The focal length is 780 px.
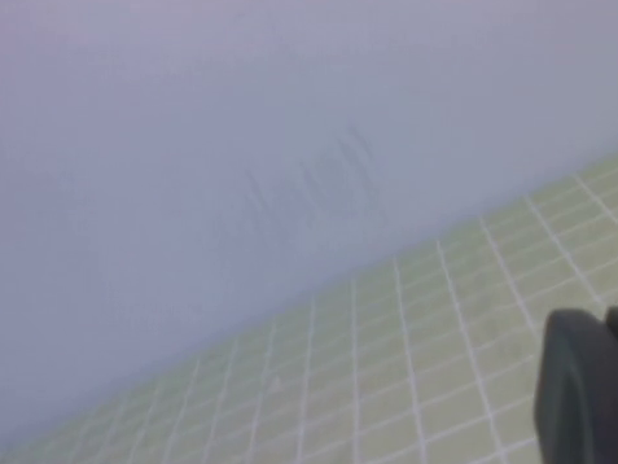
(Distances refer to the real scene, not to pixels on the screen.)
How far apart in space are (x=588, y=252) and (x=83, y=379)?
0.565 metres

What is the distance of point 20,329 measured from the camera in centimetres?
87.1

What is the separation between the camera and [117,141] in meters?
0.783

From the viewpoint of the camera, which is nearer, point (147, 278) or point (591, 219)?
point (591, 219)

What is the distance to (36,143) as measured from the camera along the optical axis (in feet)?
2.576

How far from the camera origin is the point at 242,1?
2.381 ft

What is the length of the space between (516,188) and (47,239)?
1.602ft

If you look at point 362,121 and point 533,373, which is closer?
point 533,373

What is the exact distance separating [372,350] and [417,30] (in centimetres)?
30.1

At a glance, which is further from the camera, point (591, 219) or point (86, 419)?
point (86, 419)

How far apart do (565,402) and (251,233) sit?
725 millimetres

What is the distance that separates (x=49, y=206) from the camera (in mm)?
813

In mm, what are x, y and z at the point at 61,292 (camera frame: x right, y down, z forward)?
(-268, 65, 853)

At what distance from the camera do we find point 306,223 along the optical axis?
0.819 m

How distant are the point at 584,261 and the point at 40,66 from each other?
1.720ft

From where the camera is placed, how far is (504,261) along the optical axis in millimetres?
693

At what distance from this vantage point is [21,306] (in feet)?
2.821

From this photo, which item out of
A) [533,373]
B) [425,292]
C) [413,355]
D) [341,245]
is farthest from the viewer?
[341,245]

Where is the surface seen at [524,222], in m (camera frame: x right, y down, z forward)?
(0.204, -0.009, 0.748)

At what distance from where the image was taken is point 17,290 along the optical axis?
853mm

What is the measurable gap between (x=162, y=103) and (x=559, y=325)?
0.692 metres

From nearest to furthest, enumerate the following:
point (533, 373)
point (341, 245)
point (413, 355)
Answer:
point (533, 373) < point (413, 355) < point (341, 245)

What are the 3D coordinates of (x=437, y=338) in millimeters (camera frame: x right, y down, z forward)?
(102, 85, 627)
